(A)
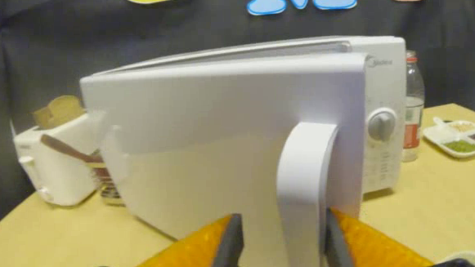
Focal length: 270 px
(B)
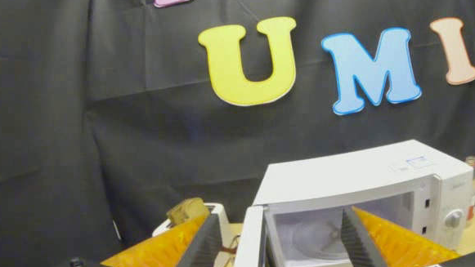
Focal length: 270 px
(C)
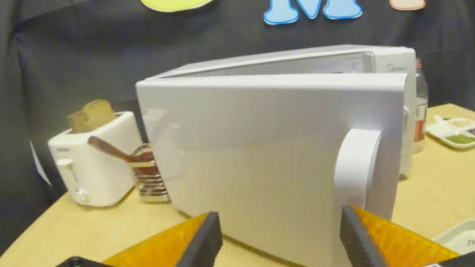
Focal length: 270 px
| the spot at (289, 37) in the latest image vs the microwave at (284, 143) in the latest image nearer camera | the microwave at (284, 143) in the latest image |
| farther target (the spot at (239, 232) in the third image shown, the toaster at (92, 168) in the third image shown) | the toaster at (92, 168) in the third image shown |
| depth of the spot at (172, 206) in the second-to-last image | 0.918 m |
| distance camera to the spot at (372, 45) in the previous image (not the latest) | 0.804 m |
